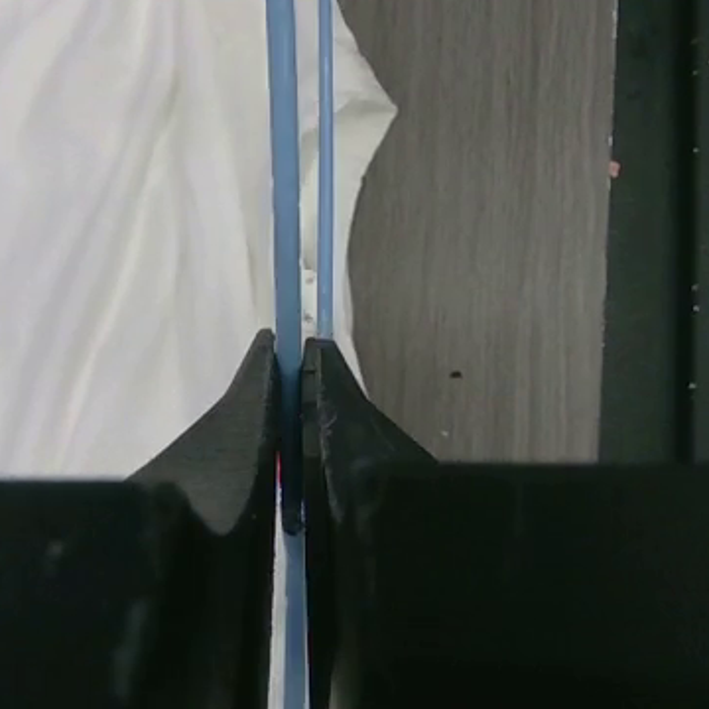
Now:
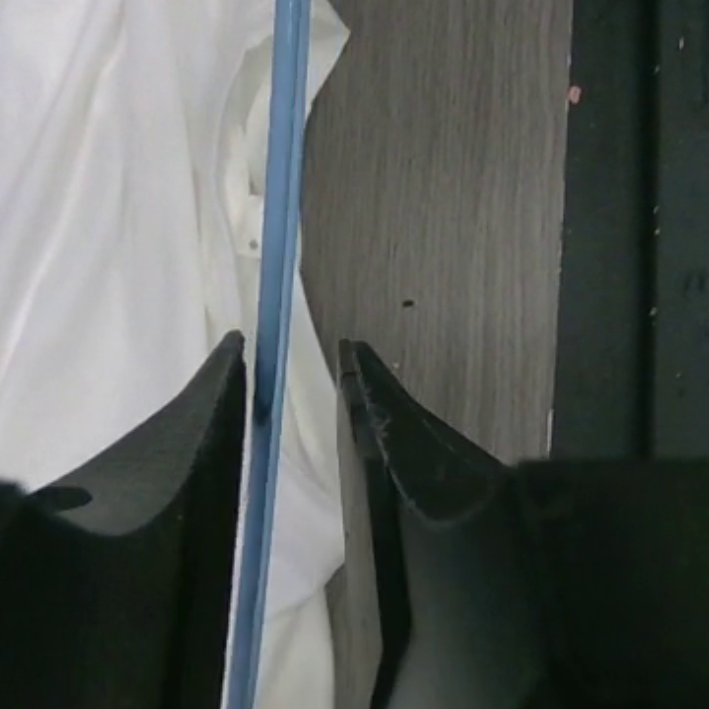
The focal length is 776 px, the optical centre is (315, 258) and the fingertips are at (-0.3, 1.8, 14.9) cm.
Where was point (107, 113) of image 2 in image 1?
[162, 185]
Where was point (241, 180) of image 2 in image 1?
[295, 256]
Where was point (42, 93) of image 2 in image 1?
[98, 165]
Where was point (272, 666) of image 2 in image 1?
out of view
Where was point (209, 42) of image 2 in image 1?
[261, 119]
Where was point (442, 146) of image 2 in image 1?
[487, 222]
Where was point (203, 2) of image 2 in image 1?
[255, 80]
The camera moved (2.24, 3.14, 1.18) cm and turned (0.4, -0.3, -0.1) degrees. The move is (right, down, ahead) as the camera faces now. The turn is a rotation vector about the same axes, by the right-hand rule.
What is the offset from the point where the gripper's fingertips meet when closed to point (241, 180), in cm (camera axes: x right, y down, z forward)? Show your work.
Match in image 1: (295, 256)
Lens distortion: small
Corrected for the turn = (295, 256) rotated by (-0.4, 0.3, 0.1) degrees = (299, 261)
Shift in y = 261 - 180 = 81 px
Pixels from centre = 261 - 258 = 3 px
Depth = (focal length × move down - pixels from centre × move ahead) / shift = (776 × 3.14 - 3 × 1.18) / 81 = (2436.64 - 3.54) / 81 = 2433.1 / 81 = 30.0 cm
Right of the camera = (x - centre x) × depth / focal length = (241 - 315) × 30.0 / 776 = -2.9 cm
Down from the camera = (y - centre y) × depth / focal length = (180 - 258) × 30.0 / 776 = -3.0 cm
Offset = (right, down, depth) - fingertips = (-2.9, -3.0, 30.0) - (-0.3, 1.8, 14.9) = (-2.6, -4.8, 15.1) cm
Would the fingertips close on that exact spot? no
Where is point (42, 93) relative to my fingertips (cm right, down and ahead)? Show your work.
Match in image 1: (98, 165)
Lens distortion: small
Corrected for the turn = (98, 165) rotated by (-0.4, 0.3, 0.1) degrees = (103, 170)
Shift in y = 170 - 93 = 77 px
Pixels from centre = 170 - 258 = -88 px
Depth = (focal length × move down - pixels from centre × move ahead) / shift = (776 × 3.14 - (-88) × 1.18) / 77 = (2436.64 - (-103.84)) / 77 = 2540.48 / 77 = 33.0 cm
Right of the camera = (x - centre x) × depth / focal length = (42 - 315) × 33.0 / 776 = -11.6 cm
Down from the camera = (y - centre y) × depth / focal length = (93 - 258) × 33.0 / 776 = -7.0 cm
Offset = (right, down, depth) - fingertips = (-11.6, -7.0, 33.0) - (-0.3, 1.8, 14.9) = (-11.3, -8.8, 18.1) cm
Would the fingertips close on that exact spot? no
